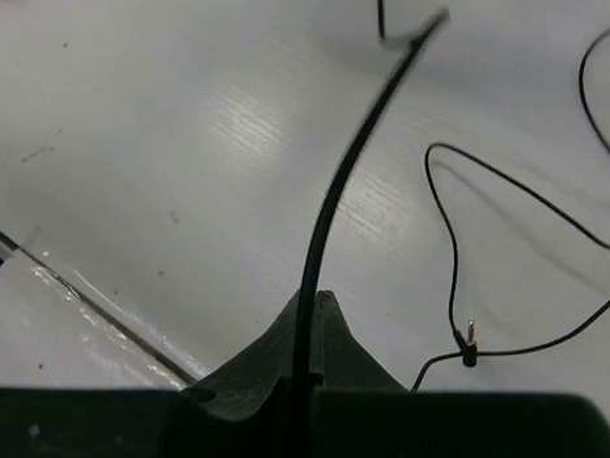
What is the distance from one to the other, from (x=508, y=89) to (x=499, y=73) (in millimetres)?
12

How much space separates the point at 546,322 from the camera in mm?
306

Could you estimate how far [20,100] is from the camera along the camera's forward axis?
1.351ft

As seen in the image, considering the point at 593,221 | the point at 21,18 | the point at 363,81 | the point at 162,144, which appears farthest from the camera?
the point at 21,18

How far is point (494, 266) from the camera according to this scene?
317 mm

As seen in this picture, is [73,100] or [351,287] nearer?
[351,287]

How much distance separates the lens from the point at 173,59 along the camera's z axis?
15.20 inches

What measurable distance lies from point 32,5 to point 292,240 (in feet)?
0.94

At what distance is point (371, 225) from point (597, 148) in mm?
150

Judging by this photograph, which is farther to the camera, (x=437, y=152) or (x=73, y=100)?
(x=73, y=100)

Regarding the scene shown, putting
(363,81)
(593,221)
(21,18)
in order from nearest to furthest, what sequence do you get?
(593,221) → (363,81) → (21,18)

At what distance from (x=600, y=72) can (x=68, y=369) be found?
41.0 centimetres

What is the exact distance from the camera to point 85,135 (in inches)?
15.55

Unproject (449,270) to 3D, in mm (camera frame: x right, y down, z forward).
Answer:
(92, 26, 323)

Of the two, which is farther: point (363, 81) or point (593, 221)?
point (363, 81)

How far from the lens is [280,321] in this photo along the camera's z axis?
0.380ft

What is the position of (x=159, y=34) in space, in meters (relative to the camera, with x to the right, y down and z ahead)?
(-0.109, -0.145, 0.391)

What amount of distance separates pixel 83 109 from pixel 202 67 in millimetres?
99

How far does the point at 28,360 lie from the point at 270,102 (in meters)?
0.25

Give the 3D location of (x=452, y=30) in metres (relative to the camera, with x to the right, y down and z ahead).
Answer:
(0.099, -0.134, 0.341)

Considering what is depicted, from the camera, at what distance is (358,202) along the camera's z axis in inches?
13.45

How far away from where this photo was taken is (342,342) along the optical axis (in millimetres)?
101

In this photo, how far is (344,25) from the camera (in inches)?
14.13
